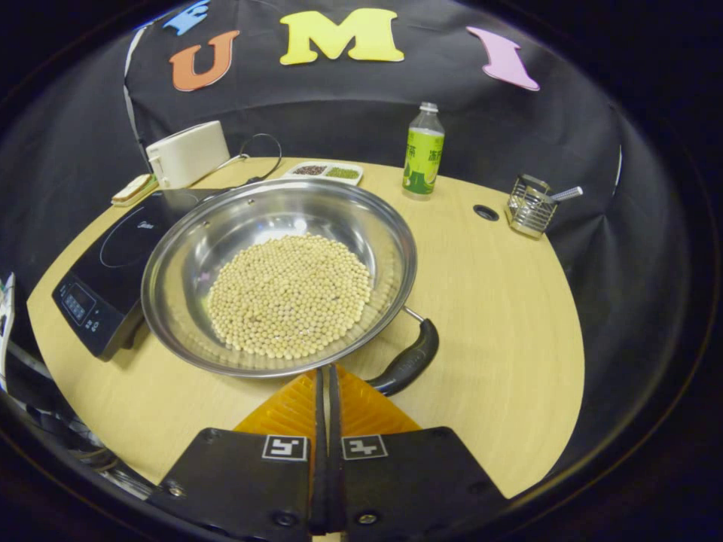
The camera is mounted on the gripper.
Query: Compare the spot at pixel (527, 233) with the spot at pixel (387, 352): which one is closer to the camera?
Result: the spot at pixel (387, 352)
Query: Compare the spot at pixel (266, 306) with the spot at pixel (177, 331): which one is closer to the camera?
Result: the spot at pixel (177, 331)
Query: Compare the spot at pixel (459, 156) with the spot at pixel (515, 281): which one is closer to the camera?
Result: the spot at pixel (515, 281)
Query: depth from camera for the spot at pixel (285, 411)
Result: 9.0 cm
